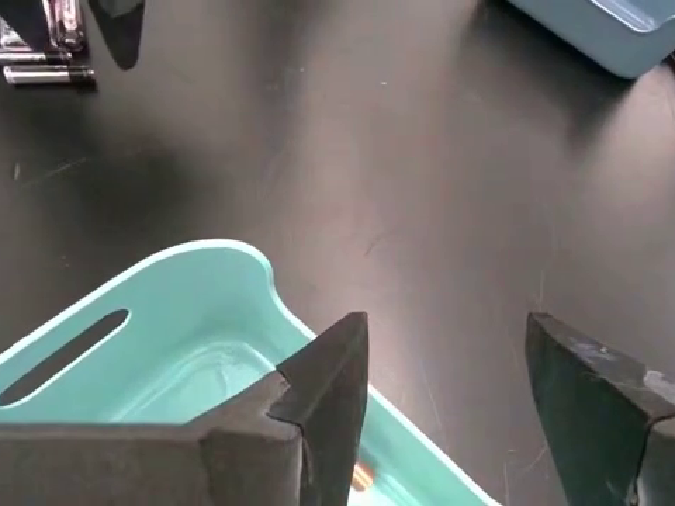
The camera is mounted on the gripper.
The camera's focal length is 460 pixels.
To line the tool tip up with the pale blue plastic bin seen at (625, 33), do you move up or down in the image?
up
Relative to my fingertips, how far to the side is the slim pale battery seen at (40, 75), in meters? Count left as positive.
0.231
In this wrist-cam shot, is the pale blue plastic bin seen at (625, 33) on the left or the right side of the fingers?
right
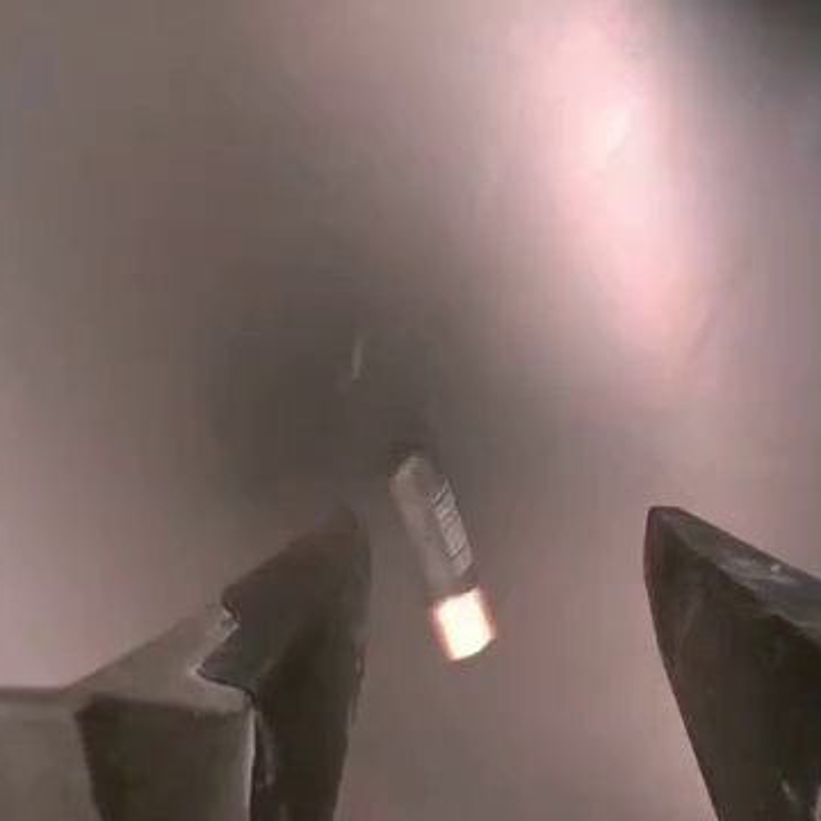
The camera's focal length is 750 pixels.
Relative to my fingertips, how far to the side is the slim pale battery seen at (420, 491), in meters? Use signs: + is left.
0.013
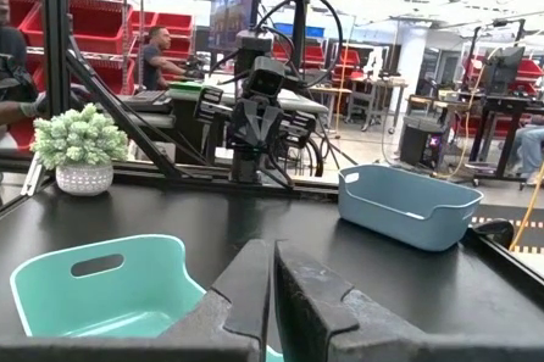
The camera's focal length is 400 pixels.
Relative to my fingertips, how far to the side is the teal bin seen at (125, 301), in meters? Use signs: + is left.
0.109
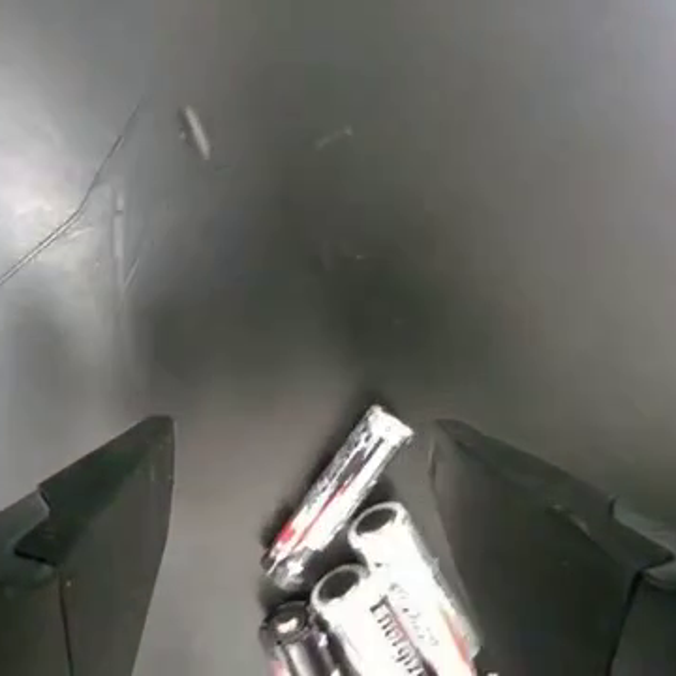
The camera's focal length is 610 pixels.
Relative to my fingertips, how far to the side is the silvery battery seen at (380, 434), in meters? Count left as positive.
-0.017
